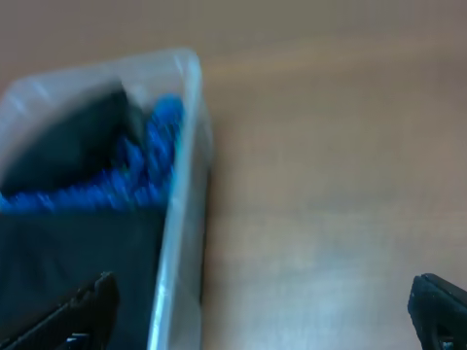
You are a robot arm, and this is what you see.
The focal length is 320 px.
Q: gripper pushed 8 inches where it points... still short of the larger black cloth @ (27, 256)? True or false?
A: False
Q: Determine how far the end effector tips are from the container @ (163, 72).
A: 41.2 centimeters
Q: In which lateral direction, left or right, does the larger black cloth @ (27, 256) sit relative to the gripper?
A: Left
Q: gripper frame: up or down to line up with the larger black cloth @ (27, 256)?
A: Down
